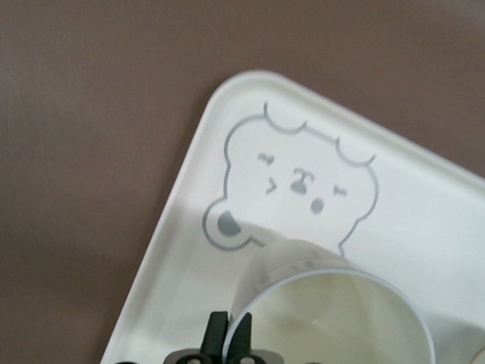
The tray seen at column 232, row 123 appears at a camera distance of 0.221 m.
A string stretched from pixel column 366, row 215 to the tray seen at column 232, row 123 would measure 0.102 m.
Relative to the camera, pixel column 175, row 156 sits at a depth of 0.220 m.
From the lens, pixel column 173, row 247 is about 0.215 m away.
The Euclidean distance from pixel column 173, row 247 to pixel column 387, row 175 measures 0.140 m.
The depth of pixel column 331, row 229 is 0.233 m.
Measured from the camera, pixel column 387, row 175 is 0.239 m away.
